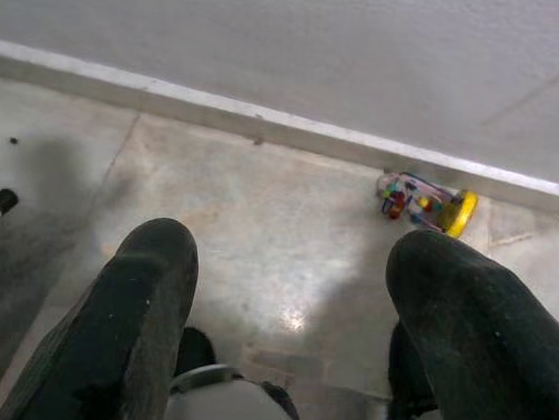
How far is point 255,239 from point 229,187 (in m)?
0.085

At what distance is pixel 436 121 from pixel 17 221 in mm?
558

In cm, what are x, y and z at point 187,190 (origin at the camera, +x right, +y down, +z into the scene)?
(-13.1, -2.8, 64.4)

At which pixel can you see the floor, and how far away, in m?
[267, 230], 0.653 m

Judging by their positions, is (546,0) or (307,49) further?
(307,49)

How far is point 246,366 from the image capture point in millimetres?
624

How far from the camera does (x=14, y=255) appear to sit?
23.66 inches

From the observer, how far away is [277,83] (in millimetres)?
503

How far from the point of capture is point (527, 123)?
1.563 feet

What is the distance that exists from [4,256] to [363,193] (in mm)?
512

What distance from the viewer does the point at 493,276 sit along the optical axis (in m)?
0.075

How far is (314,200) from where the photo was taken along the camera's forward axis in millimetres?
667

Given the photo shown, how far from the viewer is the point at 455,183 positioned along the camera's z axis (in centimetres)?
67.8

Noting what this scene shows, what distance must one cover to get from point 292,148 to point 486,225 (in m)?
0.322

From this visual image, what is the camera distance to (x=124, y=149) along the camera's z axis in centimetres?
63.8

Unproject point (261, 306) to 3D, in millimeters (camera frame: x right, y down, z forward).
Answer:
(-26, 135, 638)

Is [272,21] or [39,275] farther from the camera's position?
[39,275]

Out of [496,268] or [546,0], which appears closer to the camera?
[496,268]
